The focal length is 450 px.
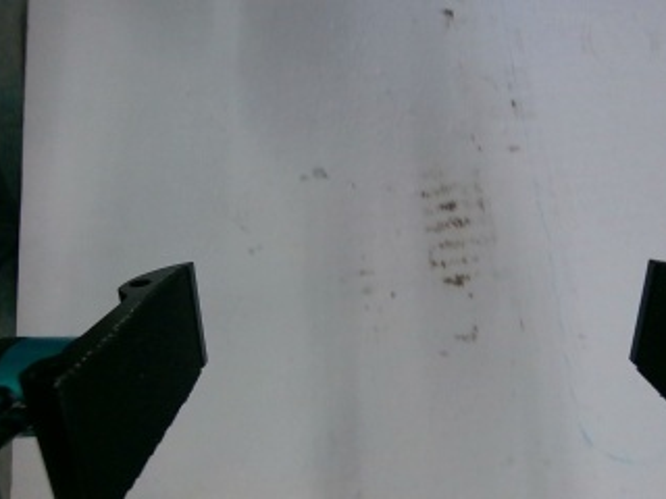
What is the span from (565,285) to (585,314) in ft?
0.071

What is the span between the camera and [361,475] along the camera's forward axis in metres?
0.241

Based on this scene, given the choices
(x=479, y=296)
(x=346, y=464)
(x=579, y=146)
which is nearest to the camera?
(x=346, y=464)

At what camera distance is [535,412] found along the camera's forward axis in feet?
0.831

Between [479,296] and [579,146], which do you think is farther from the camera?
[579,146]

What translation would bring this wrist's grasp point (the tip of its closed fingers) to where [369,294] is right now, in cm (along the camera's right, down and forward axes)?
(0.4, 1.9, 14.9)

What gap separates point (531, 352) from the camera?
10.24 inches

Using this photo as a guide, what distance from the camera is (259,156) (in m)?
0.271

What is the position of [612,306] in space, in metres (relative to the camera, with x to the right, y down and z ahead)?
(0.175, 0.036, 0.269)

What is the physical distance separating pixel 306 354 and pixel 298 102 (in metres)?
0.151

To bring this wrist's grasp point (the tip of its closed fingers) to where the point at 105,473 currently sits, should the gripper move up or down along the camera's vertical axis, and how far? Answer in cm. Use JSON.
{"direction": "down", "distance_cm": 2.6}

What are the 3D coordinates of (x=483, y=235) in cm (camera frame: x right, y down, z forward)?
(9.3, -0.8, 27.1)

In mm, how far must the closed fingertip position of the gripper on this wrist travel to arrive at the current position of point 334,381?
154

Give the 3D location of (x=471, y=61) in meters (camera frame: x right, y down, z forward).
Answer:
(0.092, -0.125, 0.293)

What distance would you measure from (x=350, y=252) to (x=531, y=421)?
14.3 centimetres

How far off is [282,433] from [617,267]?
0.227m

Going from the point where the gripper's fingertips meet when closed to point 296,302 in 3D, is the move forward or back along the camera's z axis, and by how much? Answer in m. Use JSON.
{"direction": "forward", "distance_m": 0.145}

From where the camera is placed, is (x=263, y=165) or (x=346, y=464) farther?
(x=263, y=165)

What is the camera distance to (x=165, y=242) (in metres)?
0.258

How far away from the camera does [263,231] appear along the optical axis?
0.263m

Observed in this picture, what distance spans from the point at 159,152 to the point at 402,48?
165mm

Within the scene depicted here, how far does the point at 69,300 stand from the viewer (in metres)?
0.249

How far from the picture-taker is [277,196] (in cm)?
26.7

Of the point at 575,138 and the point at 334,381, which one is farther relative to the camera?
the point at 575,138

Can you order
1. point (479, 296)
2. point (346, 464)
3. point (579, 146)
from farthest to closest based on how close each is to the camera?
point (579, 146), point (479, 296), point (346, 464)

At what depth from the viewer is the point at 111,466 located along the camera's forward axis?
7.0 centimetres

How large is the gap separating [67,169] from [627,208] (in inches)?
13.46
